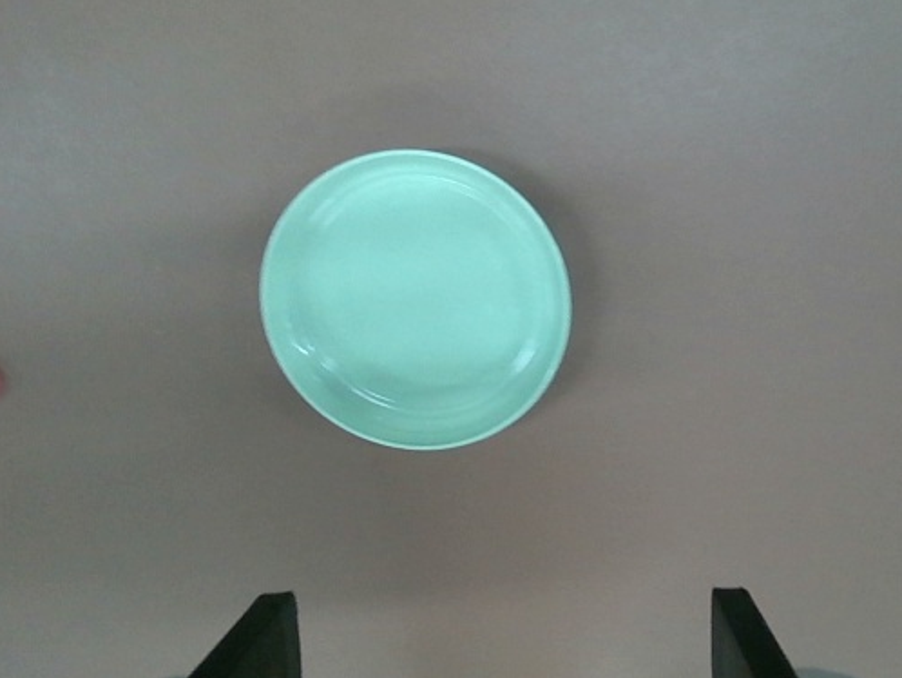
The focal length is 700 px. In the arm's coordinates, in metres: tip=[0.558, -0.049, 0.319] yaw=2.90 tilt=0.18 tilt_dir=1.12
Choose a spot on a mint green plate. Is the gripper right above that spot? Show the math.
Mint green plate: pixel (415, 294)
Where the gripper would land: (547, 302)
Gap right in the image ≈ -0.088 m
Gap up in the image ≈ 0.005 m
Image right, in the arm's axes = (cos(yaw), sin(yaw)) = (cos(2.90), sin(2.90)) = (-0.971, 0.239)
Image up, in the arm's axes = (-sin(yaw), cos(yaw)) = (-0.239, -0.971)
Move = gap right · image right + gap up · image up = -0.088 · (-0.971, 0.239) + 0.005 · (-0.239, -0.971) = (0.084, -0.026) m
Goal = tip + move = (0.558, -0.049) + (0.084, -0.026) = (0.642, -0.075) m
Length of the move = √(0.084² + (-0.026)²) = 0.088 m
Lined up (within 0.02 m)? 0.088 ≥ 0.02, so no
